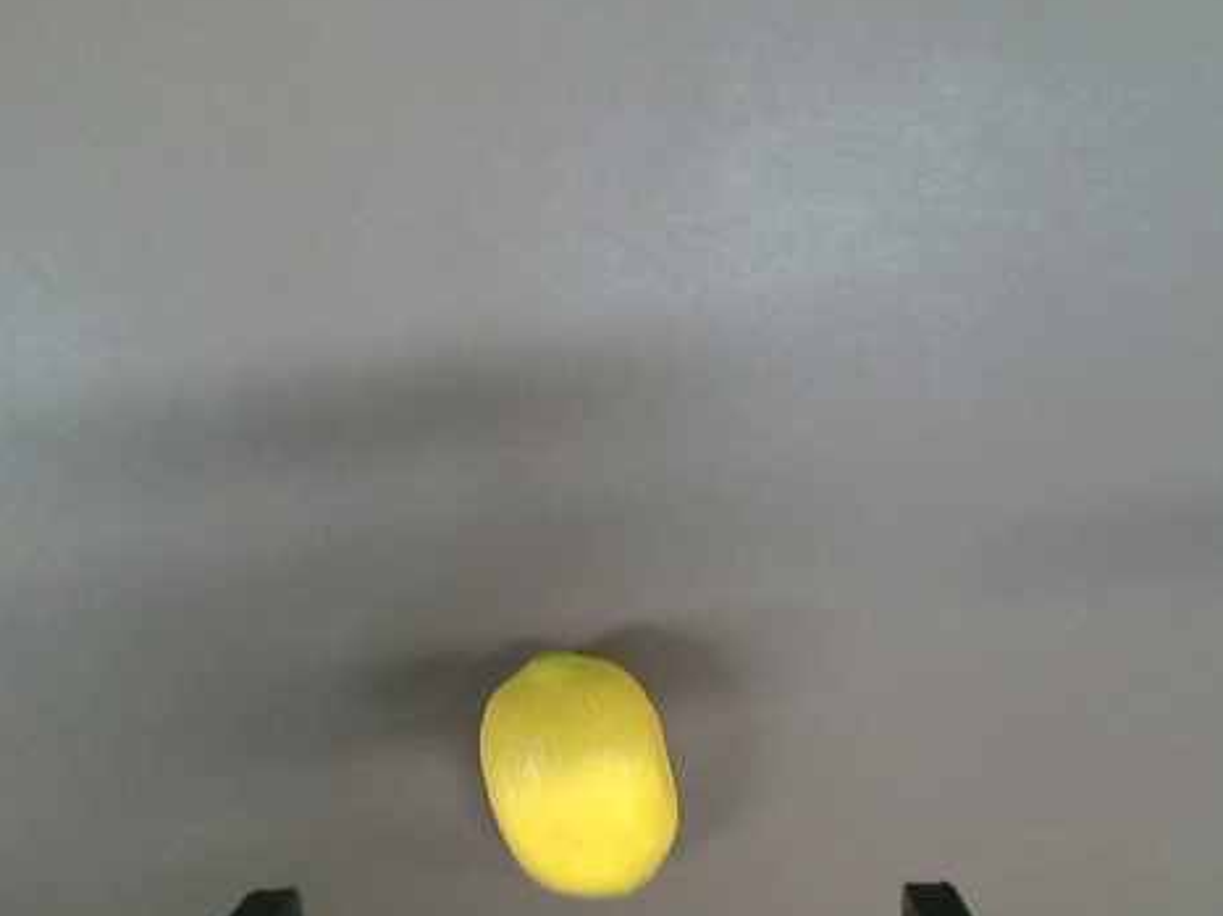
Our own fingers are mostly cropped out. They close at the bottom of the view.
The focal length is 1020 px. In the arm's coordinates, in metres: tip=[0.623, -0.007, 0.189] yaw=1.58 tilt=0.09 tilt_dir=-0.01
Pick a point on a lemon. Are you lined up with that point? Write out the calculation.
Lemon: at (578, 772)
Going straight down, the gripper lands at: (636, 590)
Error right in the picture ~ -0.017 m
Error up in the picture ~ -0.044 m
Picture right, in the arm's axes = (cos(yaw), sin(yaw)) = (cos(1.58), sin(1.58)) = (-0.009, 1.000)
Picture up, in the arm's axes = (-sin(yaw), cos(yaw)) = (-1.000, -0.009)
Move = error right * picture right + error up * picture up = -0.017 * (-0.009, 1.000) + (-0.044) * (-1.000, -0.009) = (0.044, -0.017) m
Target = tip + move = (0.623, -0.007) + (0.044, -0.017) = (0.667, -0.024) m
Length of the move = sqrt(0.044**2 + (-0.017)**2) = 0.047 m
Lined up (within 0.02 m)? 0.047 >= 0.02, so no
